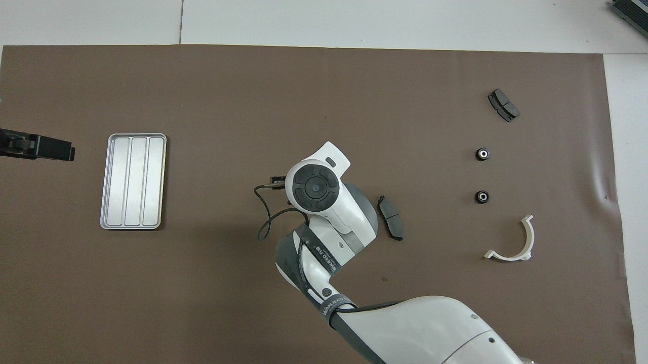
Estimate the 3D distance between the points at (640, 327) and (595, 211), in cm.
29.2
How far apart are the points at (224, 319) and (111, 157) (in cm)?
49.7
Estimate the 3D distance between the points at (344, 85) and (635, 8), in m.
0.787
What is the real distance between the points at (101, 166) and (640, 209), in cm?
137.2
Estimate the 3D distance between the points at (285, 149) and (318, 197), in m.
0.415
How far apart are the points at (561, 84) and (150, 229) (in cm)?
112.8
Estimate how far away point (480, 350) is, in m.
0.368
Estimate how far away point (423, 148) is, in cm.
89.4
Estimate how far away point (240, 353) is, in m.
0.822
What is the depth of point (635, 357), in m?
0.823
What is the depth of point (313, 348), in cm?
82.2
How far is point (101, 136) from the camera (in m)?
0.889
